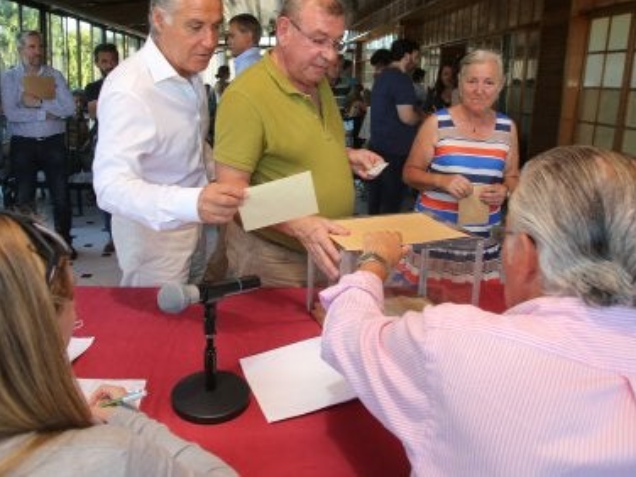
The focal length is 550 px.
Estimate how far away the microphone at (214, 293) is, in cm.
108.2
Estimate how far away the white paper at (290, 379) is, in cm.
113.9
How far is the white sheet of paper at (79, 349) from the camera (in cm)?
127.8
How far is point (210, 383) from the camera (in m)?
1.08
